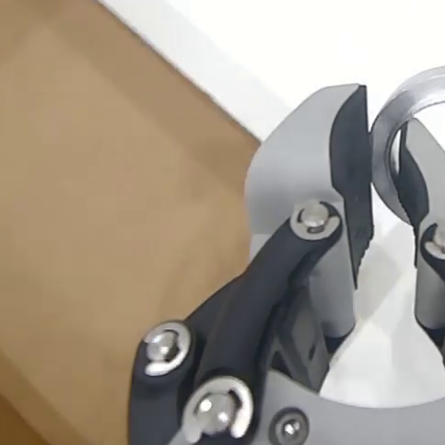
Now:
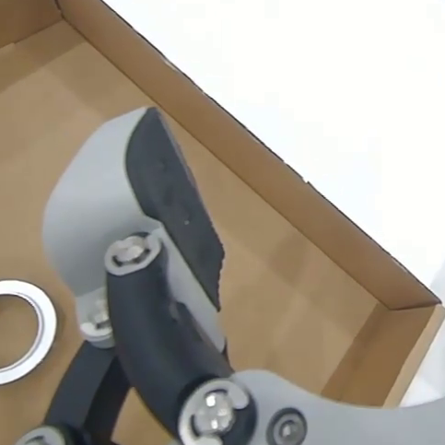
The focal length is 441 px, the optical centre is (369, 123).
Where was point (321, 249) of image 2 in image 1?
hidden
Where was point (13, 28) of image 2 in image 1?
out of view
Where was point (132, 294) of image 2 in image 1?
on the gripper
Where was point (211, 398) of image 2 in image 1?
on the gripper
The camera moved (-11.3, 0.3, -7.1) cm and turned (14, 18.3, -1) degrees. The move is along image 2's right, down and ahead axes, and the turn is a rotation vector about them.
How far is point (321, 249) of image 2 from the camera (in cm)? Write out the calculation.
Match in image 1: hidden, so can't triangulate
Estimated depth ≈ 29.7 cm
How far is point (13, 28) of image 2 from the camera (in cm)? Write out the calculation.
Match in image 1: out of view, so can't triangulate
Estimated depth ≈ 27.3 cm
